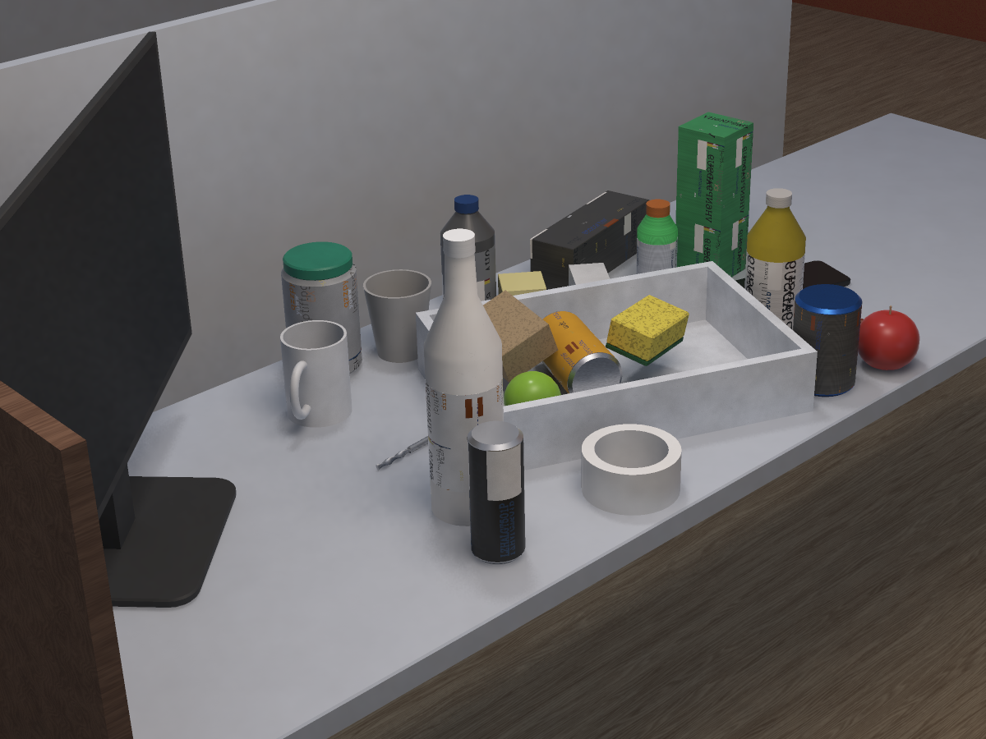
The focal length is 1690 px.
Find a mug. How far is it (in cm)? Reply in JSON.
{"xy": [316, 373], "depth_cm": 184.7}
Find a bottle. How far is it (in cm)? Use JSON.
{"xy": [776, 256], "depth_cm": 197.4}
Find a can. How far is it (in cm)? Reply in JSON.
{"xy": [496, 492], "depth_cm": 159.2}
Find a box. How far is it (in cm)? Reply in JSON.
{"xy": [714, 191], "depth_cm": 212.6}
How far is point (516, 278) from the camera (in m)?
2.126
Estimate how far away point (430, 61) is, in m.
2.326
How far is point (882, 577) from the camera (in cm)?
266.6
